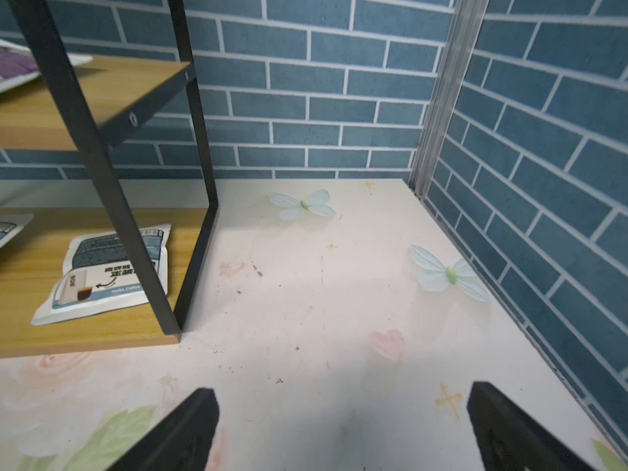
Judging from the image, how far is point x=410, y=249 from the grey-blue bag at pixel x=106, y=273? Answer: 35.6 cm.
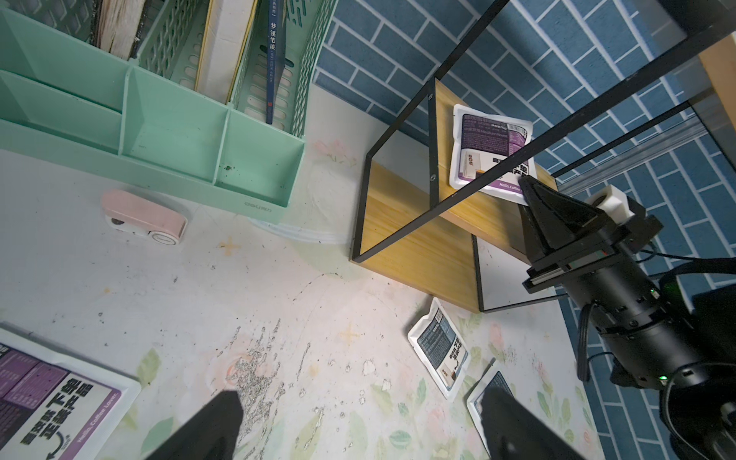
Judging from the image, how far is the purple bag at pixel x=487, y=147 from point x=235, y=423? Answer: 32.7 cm.
